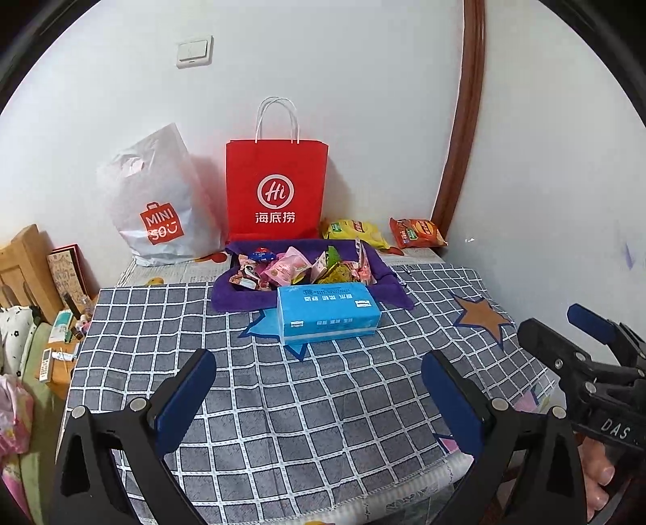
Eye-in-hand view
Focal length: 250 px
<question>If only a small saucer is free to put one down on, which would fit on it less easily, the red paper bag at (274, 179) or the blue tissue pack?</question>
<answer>the red paper bag</answer>
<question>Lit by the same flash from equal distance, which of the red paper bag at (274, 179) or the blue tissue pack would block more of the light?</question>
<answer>the red paper bag</answer>
